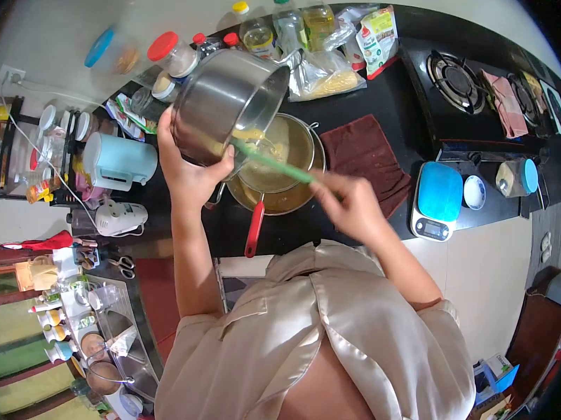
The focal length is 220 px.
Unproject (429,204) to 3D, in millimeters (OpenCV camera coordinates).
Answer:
(385, -17, 461)

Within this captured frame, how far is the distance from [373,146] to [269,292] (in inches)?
18.36

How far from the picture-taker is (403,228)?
502 mm

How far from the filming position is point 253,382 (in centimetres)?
15.0

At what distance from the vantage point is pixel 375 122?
1.692 feet

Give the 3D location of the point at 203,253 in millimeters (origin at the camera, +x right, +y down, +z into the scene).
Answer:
(-116, 66, 309)

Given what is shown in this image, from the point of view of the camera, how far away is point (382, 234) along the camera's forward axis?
0.945ft

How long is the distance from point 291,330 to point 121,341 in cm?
115.0

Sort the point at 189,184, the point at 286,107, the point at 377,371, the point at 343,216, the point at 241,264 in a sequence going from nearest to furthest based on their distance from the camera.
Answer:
the point at 377,371 → the point at 189,184 → the point at 343,216 → the point at 286,107 → the point at 241,264

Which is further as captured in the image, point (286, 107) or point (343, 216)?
point (286, 107)

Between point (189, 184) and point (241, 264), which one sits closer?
point (189, 184)

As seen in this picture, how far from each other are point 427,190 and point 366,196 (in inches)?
12.80

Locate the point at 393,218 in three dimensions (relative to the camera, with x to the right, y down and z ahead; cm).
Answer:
(29.8, 2.0, 51.5)

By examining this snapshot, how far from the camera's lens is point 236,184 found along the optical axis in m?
0.507

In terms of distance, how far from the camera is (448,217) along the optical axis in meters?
0.447

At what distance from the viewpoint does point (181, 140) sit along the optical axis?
0.252m

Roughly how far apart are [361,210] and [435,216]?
0.347 m

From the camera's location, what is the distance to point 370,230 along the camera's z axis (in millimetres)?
284

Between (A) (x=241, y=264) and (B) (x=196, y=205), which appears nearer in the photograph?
(B) (x=196, y=205)

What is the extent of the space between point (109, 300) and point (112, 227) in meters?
0.579

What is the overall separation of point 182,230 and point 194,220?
0.084 ft

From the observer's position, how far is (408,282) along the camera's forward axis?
284 millimetres

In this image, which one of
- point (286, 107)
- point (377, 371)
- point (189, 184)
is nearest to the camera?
point (377, 371)
